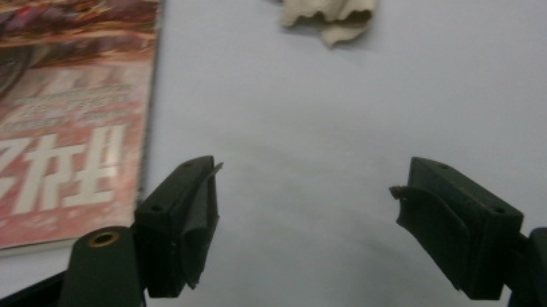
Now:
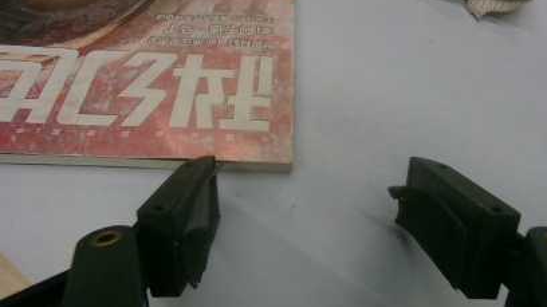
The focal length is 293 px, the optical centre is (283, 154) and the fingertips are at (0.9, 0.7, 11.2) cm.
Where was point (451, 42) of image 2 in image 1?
[304, 75]
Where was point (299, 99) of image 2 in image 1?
[152, 161]
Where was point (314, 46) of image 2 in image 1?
[172, 103]
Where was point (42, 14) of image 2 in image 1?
out of view
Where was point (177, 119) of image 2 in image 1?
[21, 205]
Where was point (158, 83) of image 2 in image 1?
[9, 171]
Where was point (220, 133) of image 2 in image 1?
[63, 211]
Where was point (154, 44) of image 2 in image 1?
[10, 131]
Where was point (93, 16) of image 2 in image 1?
out of view
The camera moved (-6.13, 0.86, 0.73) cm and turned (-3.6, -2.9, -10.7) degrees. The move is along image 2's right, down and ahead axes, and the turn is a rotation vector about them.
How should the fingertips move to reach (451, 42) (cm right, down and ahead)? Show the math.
In image 1: (304, 75)
Lens distortion: small
Without the rotation = (304, 75) rotated by (3.6, 2.9, 10.7) degrees = (336, 61)
Shift in x = 336 − 451 = -115 px
Pixels from centre = 336 − 283 = 53 px
Depth = (focal length × move right − pixels from centre × move ahead) ÷ shift = (293 × (-6.13) − 53 × 0.73) ÷ (-115) = (-1796.09 − 38.69) ÷ (-115) = -1834.78 ÷ (-115) = 16.0 cm
Right of the camera ≈ 9.3 cm
Down from the camera ≈ -6.2 cm
Offset = (right, down, depth) − fingertips = (9.3, -6.2, 16.0) − (0.9, 0.7, 11.2) = (8.4, -6.9, 4.8) cm
Would the fingertips close on that exact spot? no
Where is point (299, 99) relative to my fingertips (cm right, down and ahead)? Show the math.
In image 1: (152, 161)
Lens distortion: small
Without the rotation = (152, 161) rotated by (3.6, 2.9, 10.7) degrees = (172, 120)
Shift in x = 172 − 299 = -127 px
Pixels from centre = 172 − 283 = -111 px
Depth = (focal length × move right − pixels from centre × move ahead) ÷ shift = (293 × (-6.13) − (-111) × 0.73) ÷ (-127) = (-1796.09 − (-81.03)) ÷ (-127) = -1715.06 ÷ (-127) = 13.5 cm
Right of the camera = (x − centre x) × depth ÷ focal length = (299 − 283) × 13.5 ÷ 293 = 0.7 cm
Down from the camera = (y − centre y) × depth ÷ focal length = (99 − 154) × 13.5 ÷ 293 = -2.5 cm
Offset = (right, down, depth) − fingertips = (0.7, -2.5, 13.5) − (0.9, 0.7, 11.2) = (-0.2, -3.2, 2.3) cm
Would the fingertips close on that exact spot? no
